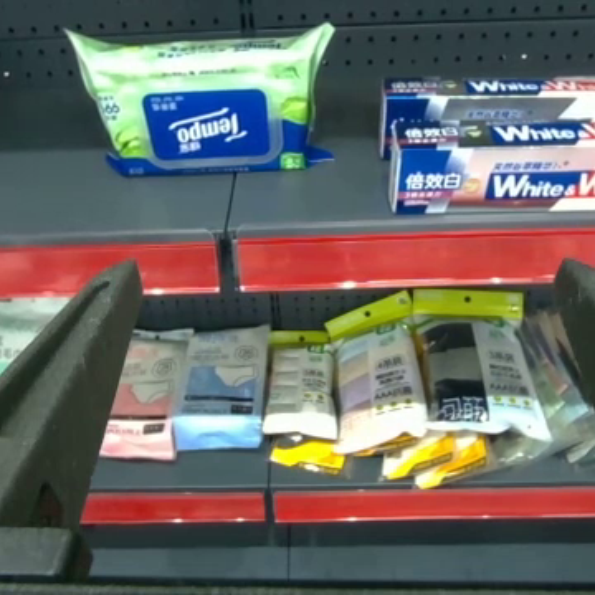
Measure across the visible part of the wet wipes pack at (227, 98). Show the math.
Physical size ≈ 16.4 cm
Edges: (97, 103), (313, 96)
Size in the image = √((313 - 97)² + (103 - 96)²) = 216 px
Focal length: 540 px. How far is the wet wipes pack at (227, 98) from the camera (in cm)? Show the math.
Depth = focal length × physical size / size in the image = 540 × 16.4 / 216 = 41.0 cm
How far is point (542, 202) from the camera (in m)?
0.388
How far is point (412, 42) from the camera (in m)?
0.580
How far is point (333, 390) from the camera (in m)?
0.765
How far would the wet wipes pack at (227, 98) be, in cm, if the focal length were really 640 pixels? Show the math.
Depth = focal length × physical size / size in the image = 640 × 16.4 / 216 = 48.6 cm
